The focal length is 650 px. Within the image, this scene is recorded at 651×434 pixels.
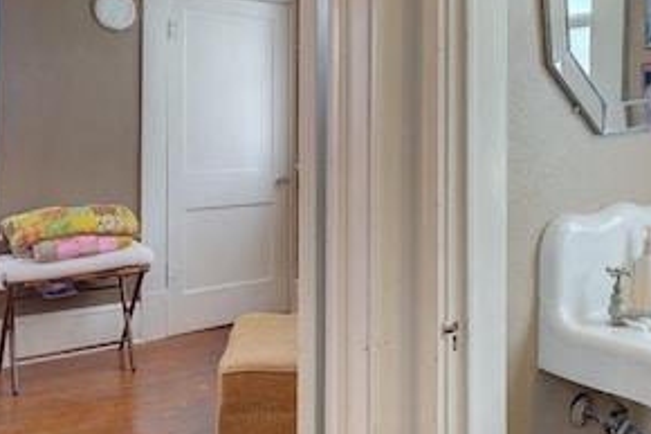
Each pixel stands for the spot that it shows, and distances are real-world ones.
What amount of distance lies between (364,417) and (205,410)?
1.95 meters

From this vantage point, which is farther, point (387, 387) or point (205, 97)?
point (205, 97)

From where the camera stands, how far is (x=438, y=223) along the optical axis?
42.7 inches

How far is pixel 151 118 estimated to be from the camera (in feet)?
12.5

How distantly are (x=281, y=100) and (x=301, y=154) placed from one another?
2989mm

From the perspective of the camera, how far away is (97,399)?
10.3ft

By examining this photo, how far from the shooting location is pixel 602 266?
1391 mm

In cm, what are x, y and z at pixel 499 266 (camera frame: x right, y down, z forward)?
(31, 9, 116)

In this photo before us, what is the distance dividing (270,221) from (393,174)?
3.16 meters

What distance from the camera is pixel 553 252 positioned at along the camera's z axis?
1325 mm

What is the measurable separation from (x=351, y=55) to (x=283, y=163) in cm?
314

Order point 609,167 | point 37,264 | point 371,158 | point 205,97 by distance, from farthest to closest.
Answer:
point 205,97 → point 37,264 → point 609,167 → point 371,158

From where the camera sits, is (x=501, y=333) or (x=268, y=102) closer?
(x=501, y=333)

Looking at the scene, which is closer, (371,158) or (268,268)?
(371,158)

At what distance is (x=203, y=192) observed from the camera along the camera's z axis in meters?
3.99

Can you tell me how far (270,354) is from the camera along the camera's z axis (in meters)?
2.36

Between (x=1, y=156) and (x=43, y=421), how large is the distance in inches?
52.0

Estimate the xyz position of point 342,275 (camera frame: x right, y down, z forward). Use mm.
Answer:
(37, 95, 1159)

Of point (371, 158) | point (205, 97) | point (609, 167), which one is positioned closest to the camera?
point (371, 158)

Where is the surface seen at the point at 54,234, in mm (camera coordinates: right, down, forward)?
(-1182, 53, 3313)

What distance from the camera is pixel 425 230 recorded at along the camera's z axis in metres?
1.10

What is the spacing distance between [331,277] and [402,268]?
134 millimetres

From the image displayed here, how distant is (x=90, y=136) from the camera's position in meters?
3.71
